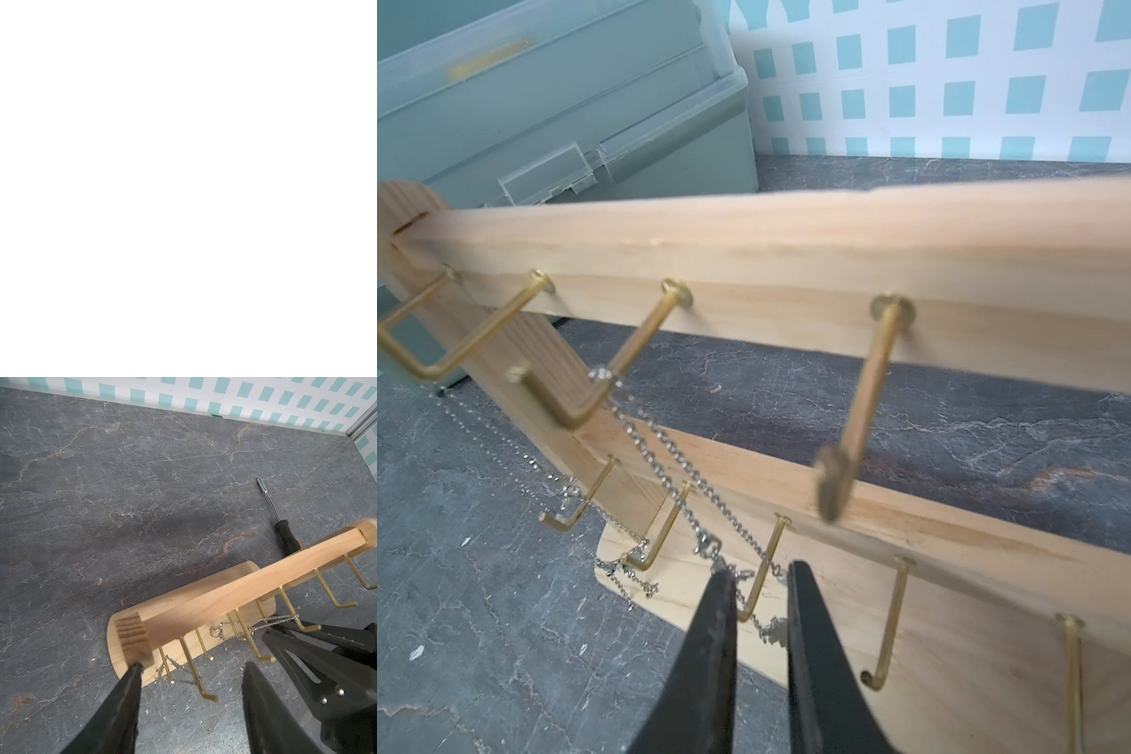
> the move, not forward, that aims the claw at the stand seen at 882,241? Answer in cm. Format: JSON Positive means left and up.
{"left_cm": -1.7, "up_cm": 7.6}
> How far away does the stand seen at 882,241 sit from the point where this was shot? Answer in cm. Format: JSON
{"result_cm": 6.0}
